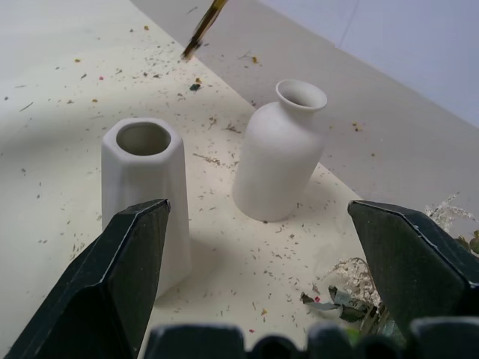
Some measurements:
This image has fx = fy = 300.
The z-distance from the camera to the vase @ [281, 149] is 25.6 cm.
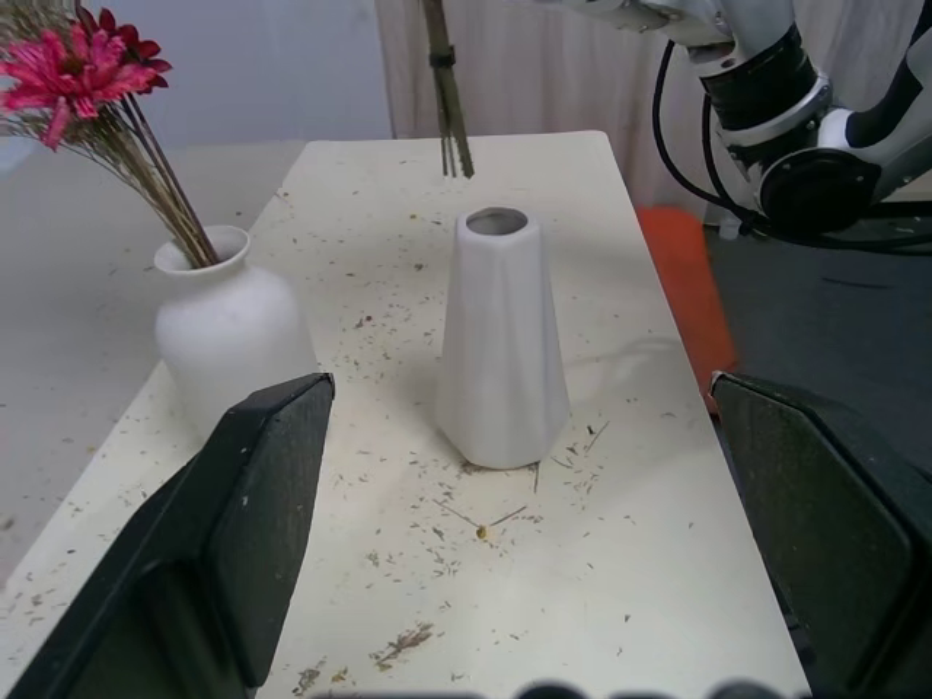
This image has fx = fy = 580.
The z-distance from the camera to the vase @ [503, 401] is 29.1 cm.
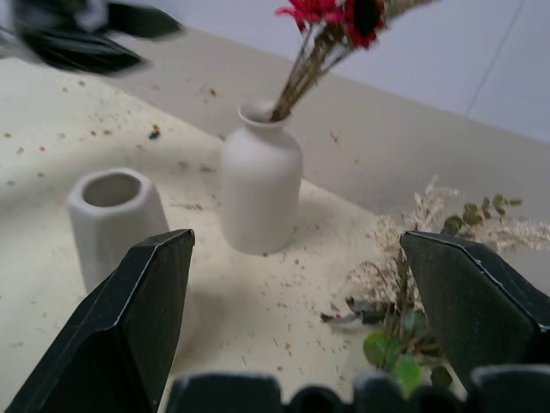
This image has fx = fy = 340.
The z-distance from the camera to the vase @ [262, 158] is 27.9 cm.
